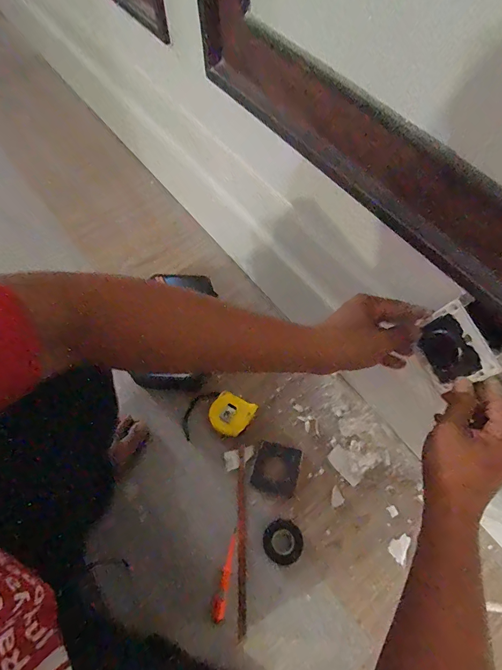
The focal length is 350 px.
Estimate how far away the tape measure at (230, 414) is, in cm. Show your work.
Endpoints: (210, 405), (250, 424)
True size: about 8.5 cm
Size in pixels = sqrt((250 - 210)^2 + (424 - 405)^2) = 44 px
Distance = focal length * true size / size in pixels = 350 * 8.5 / 44 = 67.6 cm
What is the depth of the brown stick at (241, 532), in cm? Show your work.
Endpoints: (242, 446), (241, 640)
True size: about 34.4 cm
Size in pixels = sqrt((242 - 241)^2 + (640 - 446)^2) = 194 px
Distance = focal length * true size / size in pixels = 350 * 34.4 / 194 = 62.1 cm
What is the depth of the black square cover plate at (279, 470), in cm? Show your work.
Endpoints: (283, 445), (269, 495)
True size: about 9.9 cm
Size in pixels = sqrt((283 - 269)^2 + (495 - 445)^2) = 52 px
Distance = focal length * true size / size in pixels = 350 * 9.9 / 52 = 66.6 cm
